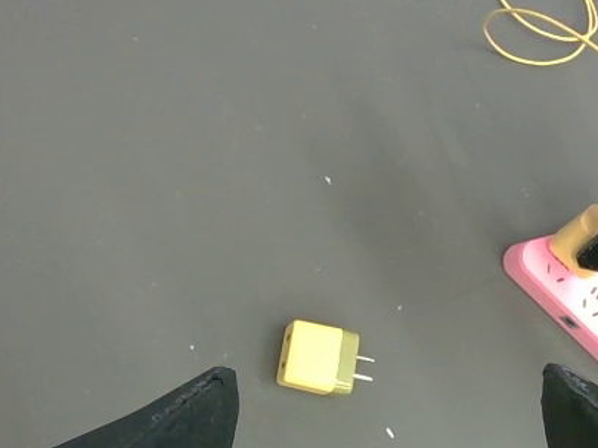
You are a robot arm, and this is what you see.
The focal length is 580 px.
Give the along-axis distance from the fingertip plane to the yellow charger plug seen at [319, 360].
Around 12.4 centimeters forward.
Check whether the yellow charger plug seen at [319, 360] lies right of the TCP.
no
